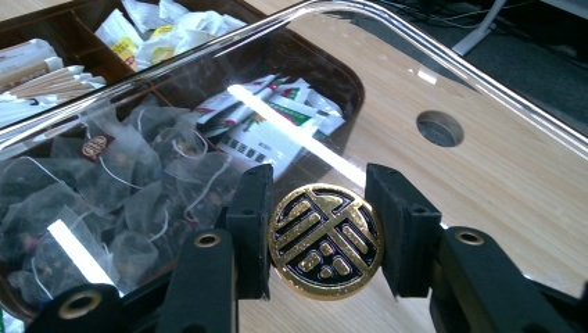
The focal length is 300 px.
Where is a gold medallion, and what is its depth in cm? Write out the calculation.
Location: (325, 232)
Opposite edges: (274, 216), (378, 268)
Apparent span = sqrt((378 - 274)^2 + (268 - 216)^2) = 116 px
Real span: about 3.2 cm
Depth = focal length * real span / apparent span = 300 * 3.2 / 116 = 8.3 cm
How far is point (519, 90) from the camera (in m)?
1.40
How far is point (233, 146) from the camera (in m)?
0.23
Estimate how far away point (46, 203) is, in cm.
16.8
